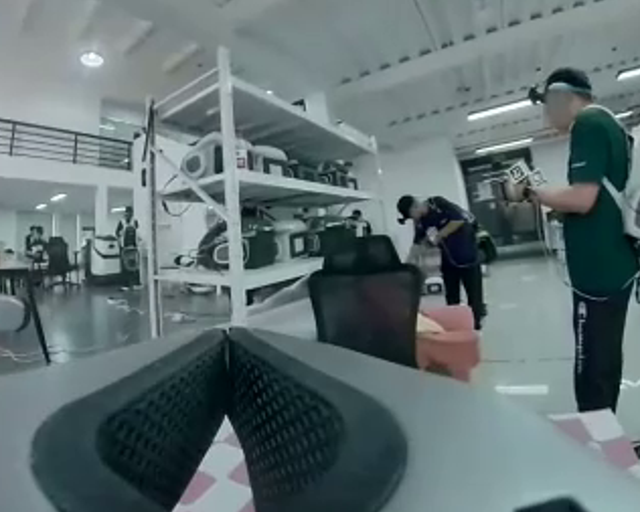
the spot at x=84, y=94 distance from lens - 4.94m
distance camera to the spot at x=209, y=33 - 1.74m
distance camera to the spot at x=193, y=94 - 1.21m
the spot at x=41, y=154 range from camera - 4.49m
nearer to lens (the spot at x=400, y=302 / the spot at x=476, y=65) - The spot at x=400, y=302
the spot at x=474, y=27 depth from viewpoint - 2.46m
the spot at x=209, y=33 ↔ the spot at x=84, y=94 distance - 5.94m
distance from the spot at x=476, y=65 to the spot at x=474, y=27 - 0.90m
